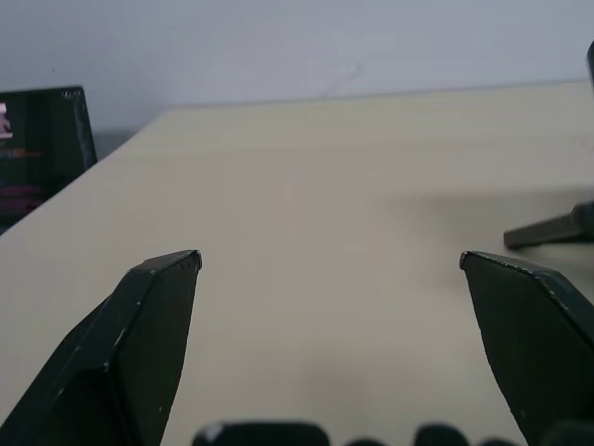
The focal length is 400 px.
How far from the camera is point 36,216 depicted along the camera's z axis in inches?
15.33

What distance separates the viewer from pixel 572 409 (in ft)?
0.211

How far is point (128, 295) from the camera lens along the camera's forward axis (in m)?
0.070

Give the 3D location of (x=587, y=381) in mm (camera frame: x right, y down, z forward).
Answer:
(46, 25, 61)

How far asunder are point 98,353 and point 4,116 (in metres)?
0.725

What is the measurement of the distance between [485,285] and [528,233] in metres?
0.181

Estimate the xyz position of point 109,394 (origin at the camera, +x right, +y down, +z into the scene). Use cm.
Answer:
(-2.9, 2.6, 6.0)

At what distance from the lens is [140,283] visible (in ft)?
0.239

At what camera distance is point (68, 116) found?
62.9 centimetres

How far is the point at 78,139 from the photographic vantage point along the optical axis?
0.636 m

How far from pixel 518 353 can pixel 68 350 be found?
8.2cm

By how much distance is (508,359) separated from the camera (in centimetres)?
8.1

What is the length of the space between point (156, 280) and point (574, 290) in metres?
0.077

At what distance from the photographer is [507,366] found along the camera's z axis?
0.268 feet

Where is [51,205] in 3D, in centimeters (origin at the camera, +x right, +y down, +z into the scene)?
(-25.4, -1.8, 41.0)

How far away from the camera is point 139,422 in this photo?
66 millimetres
